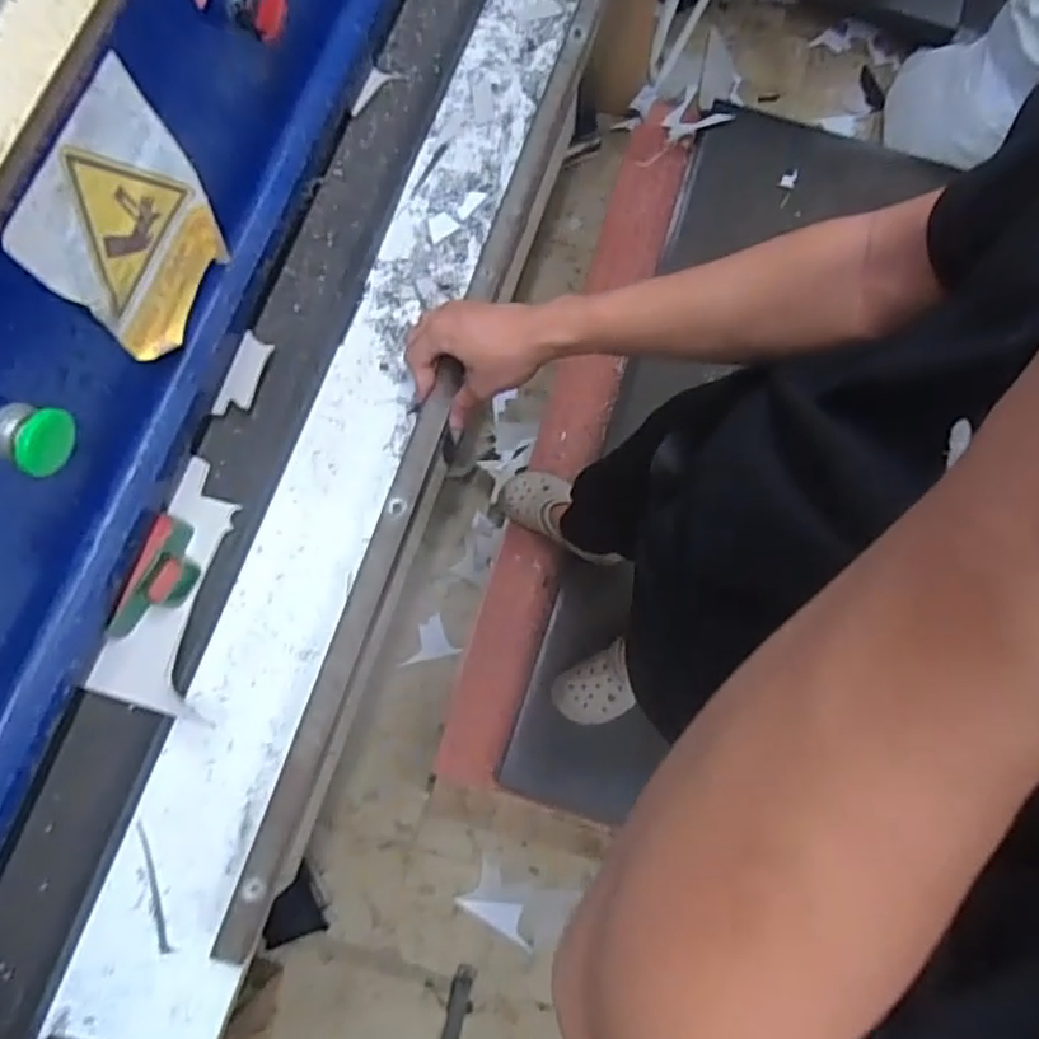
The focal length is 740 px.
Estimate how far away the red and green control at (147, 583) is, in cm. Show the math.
Opposite edges: (170, 514), (115, 639)
Real size ≈ 10.4 cm
Size in pixels = sqrt((170 - 115)^2 + (639 - 514)^2) = 137 px
Distance = focal length * real size / size in pixels = 740 * 10.4 / 137 = 56.2 cm
